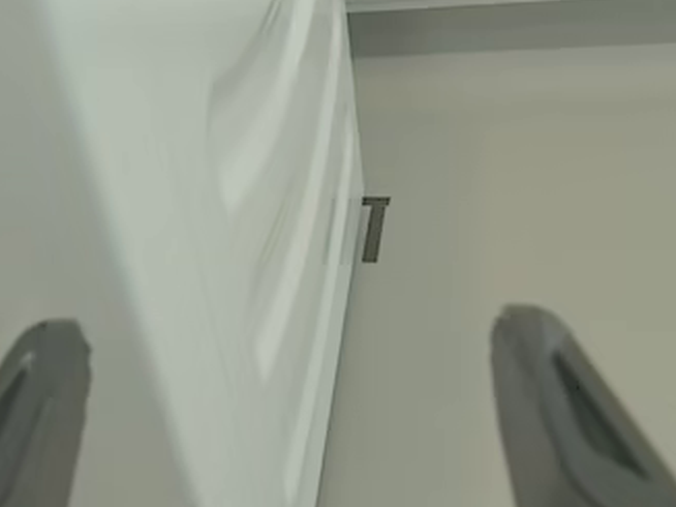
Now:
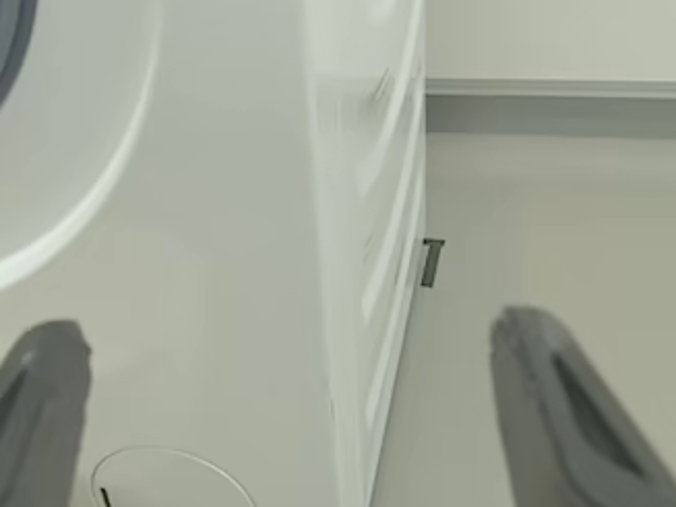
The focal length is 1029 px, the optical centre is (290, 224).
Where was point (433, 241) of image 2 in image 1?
[375, 200]
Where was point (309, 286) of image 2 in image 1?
[137, 380]
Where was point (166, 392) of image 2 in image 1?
out of view
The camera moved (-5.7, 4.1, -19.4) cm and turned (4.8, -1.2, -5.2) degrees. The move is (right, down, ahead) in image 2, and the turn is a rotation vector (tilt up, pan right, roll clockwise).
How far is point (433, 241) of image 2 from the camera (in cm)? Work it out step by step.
In image 1: (375, 200)
Lens distortion: small
Corrected for the turn = (375, 200) rotated by (-4.8, 1.2, 5.2) degrees = (395, 295)
Shift in y = 295 − 241 = 54 px
Pixels from centre = 295 − 224 = 71 px
Depth = (focal length × move down − pixels from centre × move ahead) ÷ shift = (1029 × 4.1 − 71 × (-19.4)) ÷ 54 = (4218.9 − (-1377.4)) ÷ 54 = 5596.3 ÷ 54 = 103.6 cm
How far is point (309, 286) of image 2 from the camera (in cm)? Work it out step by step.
In image 1: (137, 380)
Lens distortion: small
Corrected for the turn = (137, 380) rotated by (-4.8, 1.2, 5.2) degrees = (139, 455)
Shift in x = 139 − 309 = -170 px
Pixels from centre = 139 − 290 = -151 px
Depth = (focal length × move right − pixels from centre × move ahead) ÷ shift = (1029 × (-5.7) − (-151) × (-19.4)) ÷ (-170) = (-5865.3 − 2929.4) ÷ (-170) = -8794.7 ÷ (-170) = 51.7 cm
